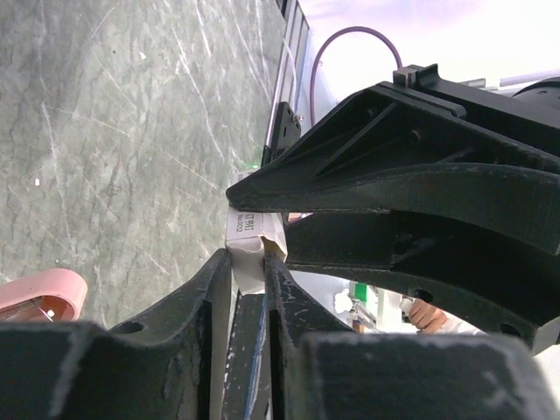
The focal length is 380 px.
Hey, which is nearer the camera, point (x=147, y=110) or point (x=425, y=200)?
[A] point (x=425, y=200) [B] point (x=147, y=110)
A
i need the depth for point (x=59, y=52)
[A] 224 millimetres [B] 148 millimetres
A
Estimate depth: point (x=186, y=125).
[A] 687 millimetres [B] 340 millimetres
B
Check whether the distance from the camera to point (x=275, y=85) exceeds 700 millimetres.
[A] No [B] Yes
A
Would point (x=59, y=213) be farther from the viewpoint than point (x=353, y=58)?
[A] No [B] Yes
A
